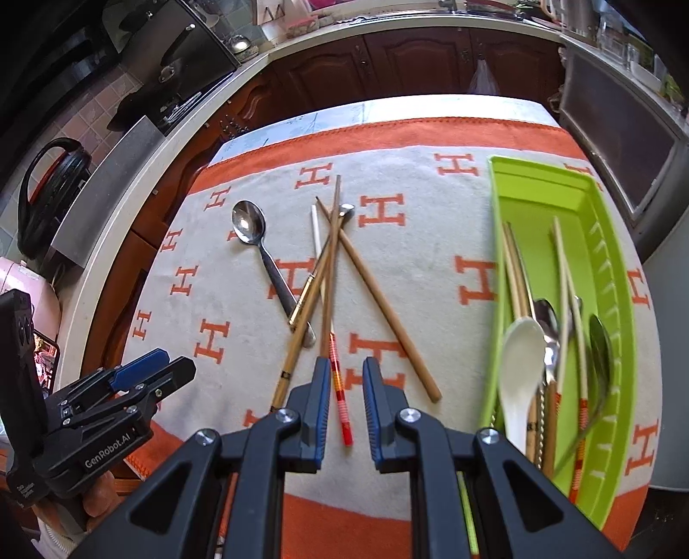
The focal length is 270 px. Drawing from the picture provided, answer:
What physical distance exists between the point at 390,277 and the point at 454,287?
2.12 inches

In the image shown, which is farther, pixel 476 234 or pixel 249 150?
pixel 249 150

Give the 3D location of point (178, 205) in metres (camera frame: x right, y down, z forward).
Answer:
(-0.365, -0.199, 0.465)

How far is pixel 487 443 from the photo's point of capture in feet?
0.202

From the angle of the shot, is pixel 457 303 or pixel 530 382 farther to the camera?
pixel 457 303

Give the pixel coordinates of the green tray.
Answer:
[611, 240]

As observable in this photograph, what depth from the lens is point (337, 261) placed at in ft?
0.793

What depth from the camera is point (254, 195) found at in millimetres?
332

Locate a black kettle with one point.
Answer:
(51,181)

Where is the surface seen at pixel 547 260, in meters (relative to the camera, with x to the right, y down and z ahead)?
(0.176, -0.032, 0.178)

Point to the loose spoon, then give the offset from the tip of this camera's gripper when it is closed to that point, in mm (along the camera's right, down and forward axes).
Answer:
(249,221), offset (-114, -124, 155)

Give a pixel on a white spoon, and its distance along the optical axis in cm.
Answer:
[521, 357], 13.8 cm

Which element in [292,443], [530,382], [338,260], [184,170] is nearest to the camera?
[292,443]

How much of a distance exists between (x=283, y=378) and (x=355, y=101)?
102.6 centimetres

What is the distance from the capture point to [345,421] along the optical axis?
0.585 feet

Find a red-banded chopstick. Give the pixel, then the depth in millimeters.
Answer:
(339,404), 185 millimeters

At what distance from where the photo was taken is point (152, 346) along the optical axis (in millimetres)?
280

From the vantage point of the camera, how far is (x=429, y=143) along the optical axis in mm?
278

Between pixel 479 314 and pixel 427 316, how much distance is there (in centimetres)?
4.2

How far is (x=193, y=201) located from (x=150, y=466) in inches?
16.74

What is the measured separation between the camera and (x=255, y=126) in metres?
0.671

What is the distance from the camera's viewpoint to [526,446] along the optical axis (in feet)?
0.399
